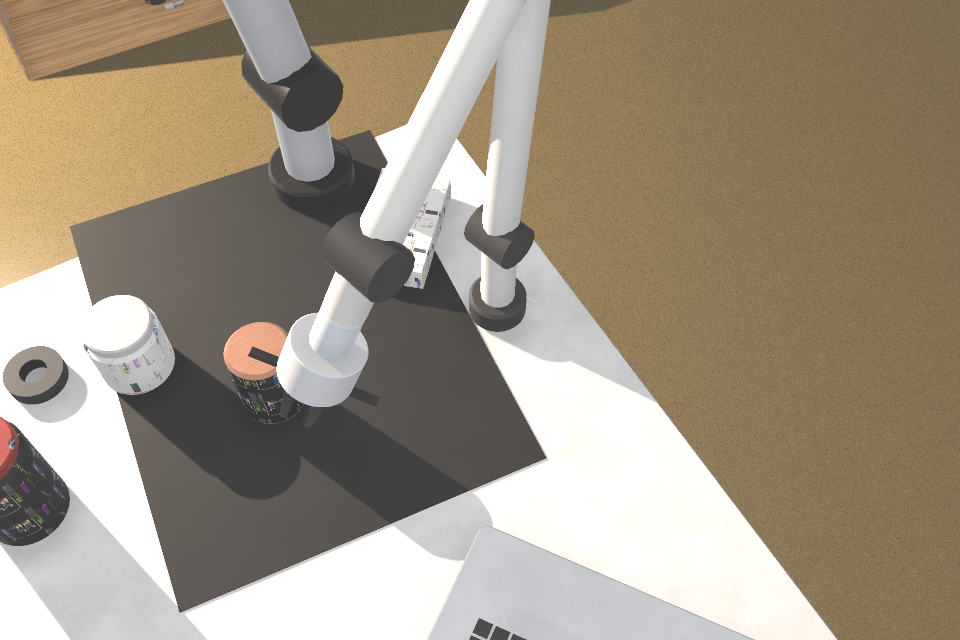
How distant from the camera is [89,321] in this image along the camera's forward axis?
1092mm

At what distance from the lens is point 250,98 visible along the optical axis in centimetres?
243.3

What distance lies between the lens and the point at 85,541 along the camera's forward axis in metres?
1.053

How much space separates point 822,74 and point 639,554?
182.2 cm

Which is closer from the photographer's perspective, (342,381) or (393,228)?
(393,228)

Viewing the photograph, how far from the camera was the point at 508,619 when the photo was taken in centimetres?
99.5

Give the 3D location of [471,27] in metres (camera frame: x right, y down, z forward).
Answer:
(-0.007, -0.235, 0.785)

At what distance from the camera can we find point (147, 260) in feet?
4.129

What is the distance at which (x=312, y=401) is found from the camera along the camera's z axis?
0.912m

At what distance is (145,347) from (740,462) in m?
1.210

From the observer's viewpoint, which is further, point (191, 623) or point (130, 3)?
point (130, 3)

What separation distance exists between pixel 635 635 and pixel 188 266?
0.711m

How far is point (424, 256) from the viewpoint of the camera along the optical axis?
1.218m

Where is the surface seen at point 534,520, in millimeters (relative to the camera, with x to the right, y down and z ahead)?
(60, 219, 1066)

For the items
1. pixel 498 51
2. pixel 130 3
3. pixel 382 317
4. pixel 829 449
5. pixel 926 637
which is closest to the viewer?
pixel 498 51

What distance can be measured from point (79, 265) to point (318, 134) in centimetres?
35.4

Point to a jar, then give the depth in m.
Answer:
[127,344], 1.076 m

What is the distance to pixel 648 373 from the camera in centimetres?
199.7
